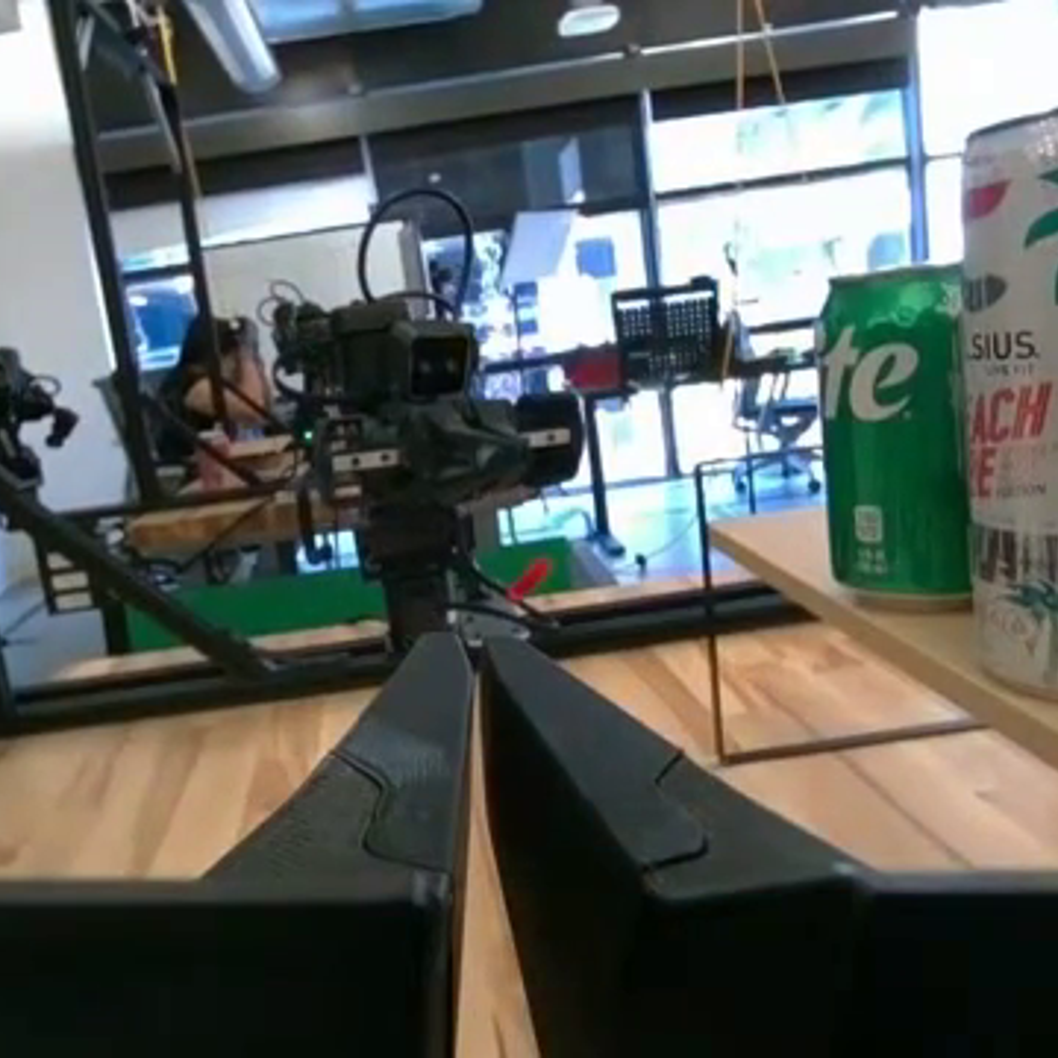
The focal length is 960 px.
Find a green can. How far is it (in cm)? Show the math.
Location: (891, 310)
Endpoints: (887, 271), (899, 606)
Apparent size = √((899 − 887)² + (606 − 271)²) = 335 px
Actual size ≈ 11.9 cm
Depth = focal length × actual size / apparent size = 960 × 11.9 / 335 = 34.1 cm
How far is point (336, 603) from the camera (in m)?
1.628
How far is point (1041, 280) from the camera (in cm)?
23.8
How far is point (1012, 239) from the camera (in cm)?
24.2
